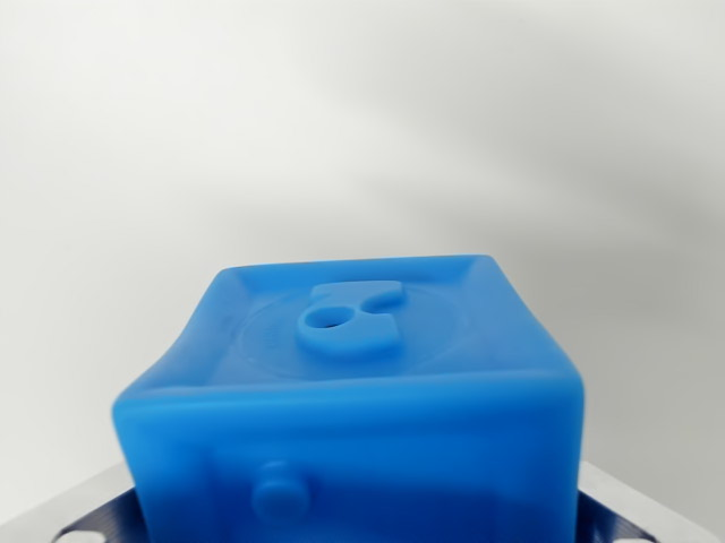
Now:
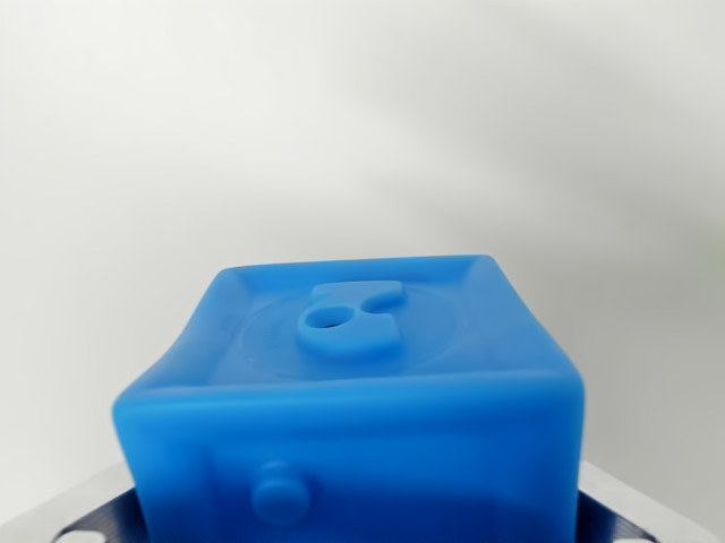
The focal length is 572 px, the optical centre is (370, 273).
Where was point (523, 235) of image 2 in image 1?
[656, 219]
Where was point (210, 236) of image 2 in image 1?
[330, 242]
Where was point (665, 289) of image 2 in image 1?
out of view
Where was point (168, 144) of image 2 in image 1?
[287, 150]
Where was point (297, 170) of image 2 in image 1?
[418, 167]
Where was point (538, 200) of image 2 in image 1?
[671, 181]
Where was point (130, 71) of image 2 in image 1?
[248, 78]
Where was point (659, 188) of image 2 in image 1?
out of view
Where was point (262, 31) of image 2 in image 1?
[382, 26]
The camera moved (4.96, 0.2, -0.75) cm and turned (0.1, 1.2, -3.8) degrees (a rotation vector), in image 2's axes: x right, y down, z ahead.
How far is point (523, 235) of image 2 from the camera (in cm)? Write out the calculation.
Match in image 1: (656, 219)
Lens distortion: small
Corrected for the turn = (656, 219) rotated by (-0.1, -1.2, 3.8) degrees = (644, 239)
Disparity in x = 644 - 523 = 121 px
Pixels from centre = 644 - 370 = 274 px
Depth = (focal length · move right - pixels from centre · move ahead) / disparity = (572 · 4.96 - 274 · (-0.75)) / 121 = (2837.12 - (-205.5)) / 121 = 3042.62 / 121 = 25.1 cm
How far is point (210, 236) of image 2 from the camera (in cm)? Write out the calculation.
Match in image 1: (330, 242)
Lens distortion: small
Corrected for the turn = (330, 242) rotated by (-0.1, -1.2, 3.8) degrees = (320, 240)
Disparity in x = 320 - 210 = 110 px
Pixels from centre = 320 - 370 = -50 px
Depth = (focal length · move right - pixels from centre · move ahead) / disparity = (572 · 4.96 - (-50) · (-0.75)) / 110 = (2837.12 - 37.5) / 110 = 2799.62 / 110 = 25.5 cm
